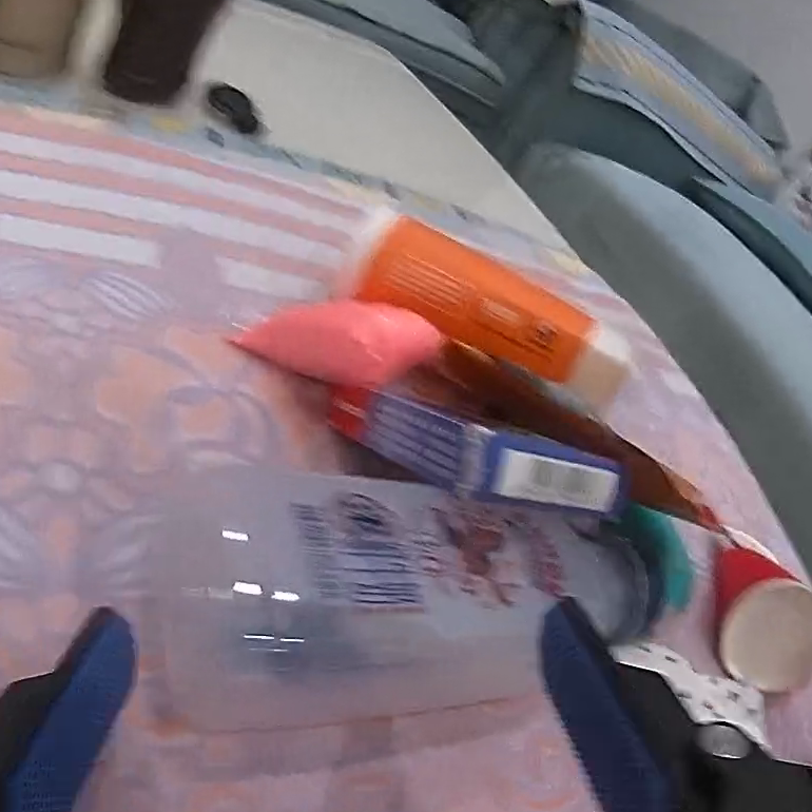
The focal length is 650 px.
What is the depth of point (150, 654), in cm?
14.8
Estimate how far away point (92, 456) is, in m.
0.178
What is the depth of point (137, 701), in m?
0.138
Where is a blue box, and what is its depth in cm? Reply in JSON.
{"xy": [478, 448], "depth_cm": 15.6}
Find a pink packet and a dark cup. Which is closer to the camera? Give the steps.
Pink packet: pixel (342, 340), depth ~ 21.3 cm
Dark cup: pixel (169, 27), depth ~ 34.1 cm
Comparison: 21.3 < 34.1
Answer: pink packet
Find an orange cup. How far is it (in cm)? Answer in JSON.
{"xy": [478, 301], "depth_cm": 23.4}
